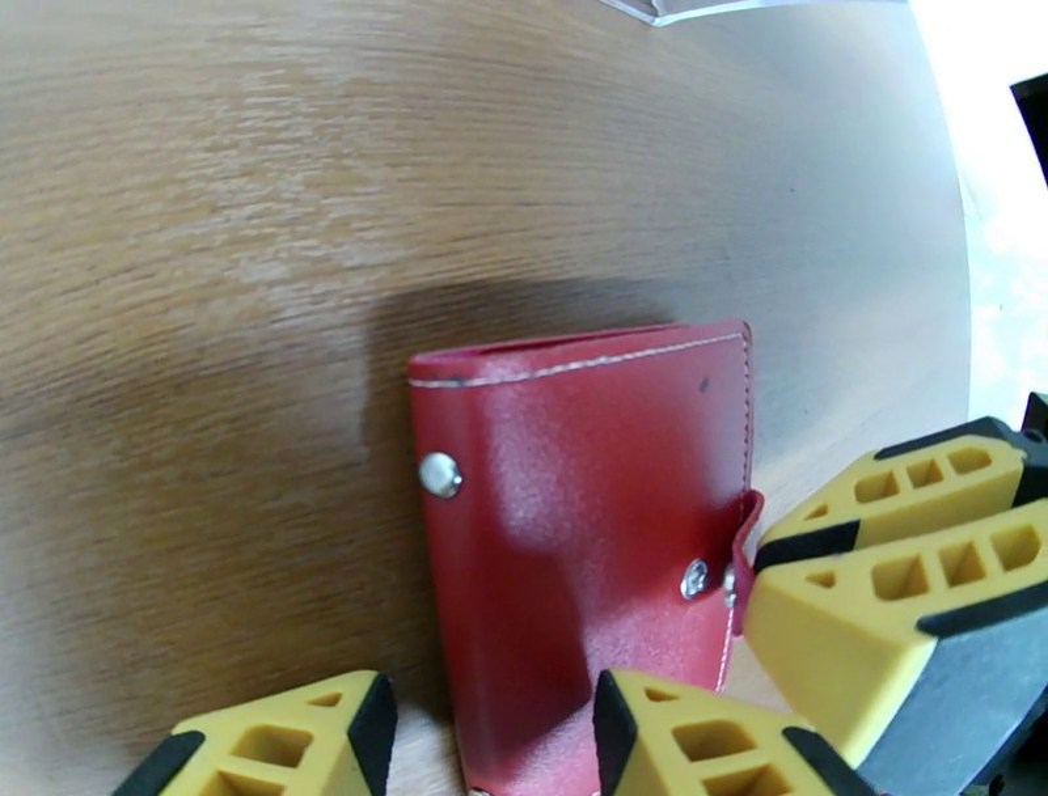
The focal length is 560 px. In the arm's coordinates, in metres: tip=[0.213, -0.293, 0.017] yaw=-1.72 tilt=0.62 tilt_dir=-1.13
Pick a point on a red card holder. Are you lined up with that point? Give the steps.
Red card holder: at (583, 462)
Where the gripper would land if lowered straight down: (516, 682)
Error right in the picture ~ 0.007 m
Error up in the picture ~ 0.041 m
Picture right, in the arm's axes = (cos(yaw), sin(yaw)) = (cos(-1.72), sin(-1.72)) = (-0.149, -0.989)
Picture up, in the arm's axes = (-sin(yaw), cos(yaw)) = (0.989, -0.149)
Move = error right * picture right + error up * picture up = 0.007 * (-0.149, -0.989) + 0.041 * (0.989, -0.149) = (0.040, -0.013) m
Target = tip + move = (0.213, -0.293) + (0.040, -0.013) = (0.253, -0.306) m
Length of the move = sqrt(0.040**2 + (-0.013)**2) = 0.042 m
Lined up (within 0.02 m)? 0.042 >= 0.02, so no
